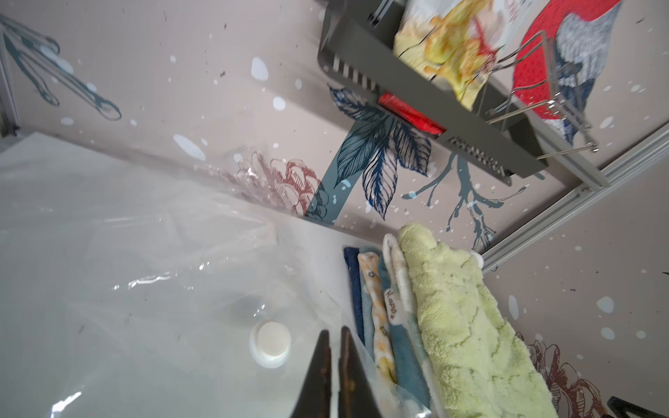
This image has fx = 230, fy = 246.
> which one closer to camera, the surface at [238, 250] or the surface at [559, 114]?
The surface at [238, 250].
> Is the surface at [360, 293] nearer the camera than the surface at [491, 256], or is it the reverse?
The surface at [360, 293].
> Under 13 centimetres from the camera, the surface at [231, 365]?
No.
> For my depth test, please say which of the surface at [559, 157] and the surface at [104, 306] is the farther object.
The surface at [559, 157].
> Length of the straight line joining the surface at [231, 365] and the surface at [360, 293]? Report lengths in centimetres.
About 25.3 centimetres.
